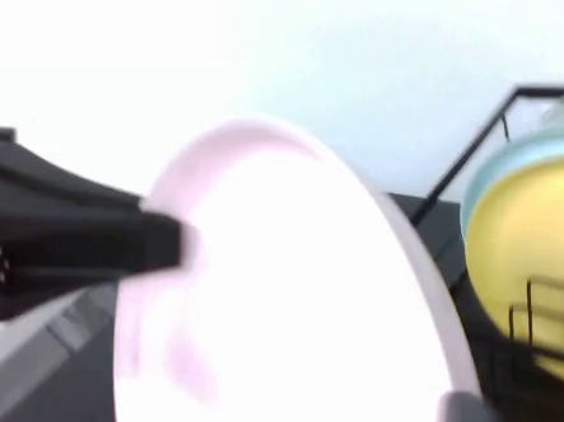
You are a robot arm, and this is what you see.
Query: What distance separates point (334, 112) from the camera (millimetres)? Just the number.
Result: 879
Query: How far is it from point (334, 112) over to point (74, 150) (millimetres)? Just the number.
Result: 379
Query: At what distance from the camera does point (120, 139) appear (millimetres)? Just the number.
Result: 1111
